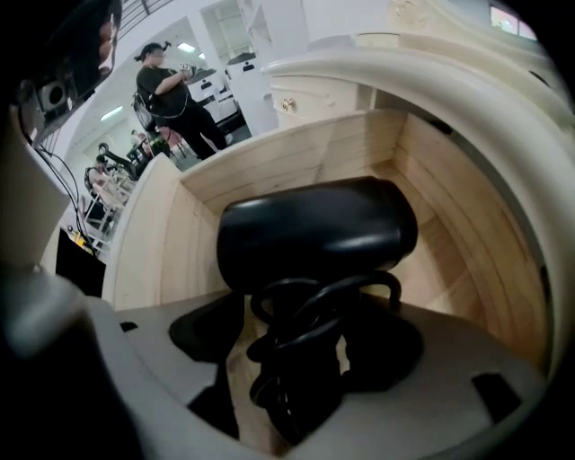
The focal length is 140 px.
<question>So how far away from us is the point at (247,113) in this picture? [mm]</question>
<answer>It's 788 mm away.</answer>
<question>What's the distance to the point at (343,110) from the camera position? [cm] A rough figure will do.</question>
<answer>Approximately 16 cm.</answer>
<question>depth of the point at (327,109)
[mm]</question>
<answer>Estimated at 182 mm.</answer>
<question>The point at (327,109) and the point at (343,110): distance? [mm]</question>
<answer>Around 39 mm.</answer>
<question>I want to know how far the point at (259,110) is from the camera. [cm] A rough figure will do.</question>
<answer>76 cm or so.</answer>
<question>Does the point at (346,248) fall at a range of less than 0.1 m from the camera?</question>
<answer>Yep.</answer>
